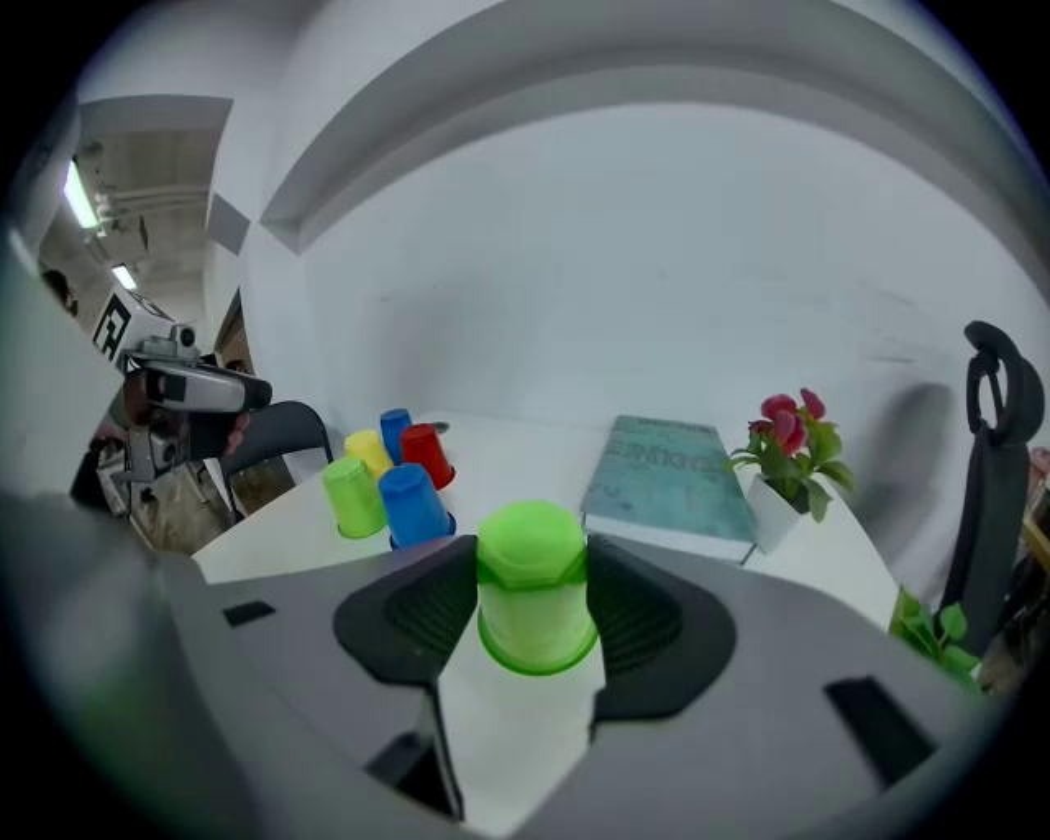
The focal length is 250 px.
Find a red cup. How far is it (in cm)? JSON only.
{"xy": [420, 447], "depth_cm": 29.6}
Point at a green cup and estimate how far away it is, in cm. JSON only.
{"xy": [351, 491], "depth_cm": 22.2}
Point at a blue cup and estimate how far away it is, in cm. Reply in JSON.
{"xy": [417, 517], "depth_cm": 20.8}
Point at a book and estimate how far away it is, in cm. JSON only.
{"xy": [665, 488], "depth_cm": 24.2}
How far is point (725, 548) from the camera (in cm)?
17.3
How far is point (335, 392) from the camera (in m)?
0.82
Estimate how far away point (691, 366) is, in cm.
35.0
